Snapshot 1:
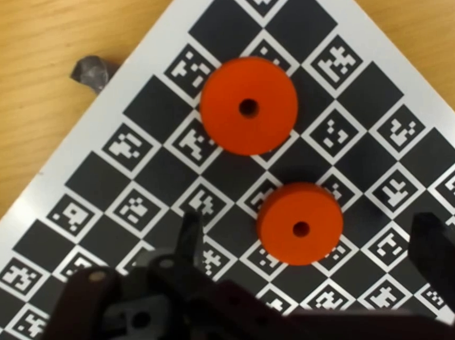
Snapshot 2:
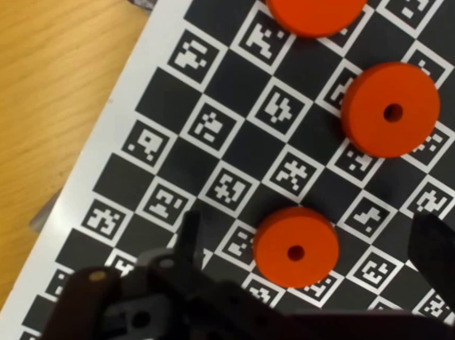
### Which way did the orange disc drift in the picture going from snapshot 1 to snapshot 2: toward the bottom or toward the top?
Toward the bottom

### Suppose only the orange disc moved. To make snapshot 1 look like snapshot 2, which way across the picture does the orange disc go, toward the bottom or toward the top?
Toward the bottom

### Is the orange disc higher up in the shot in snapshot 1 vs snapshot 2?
Yes

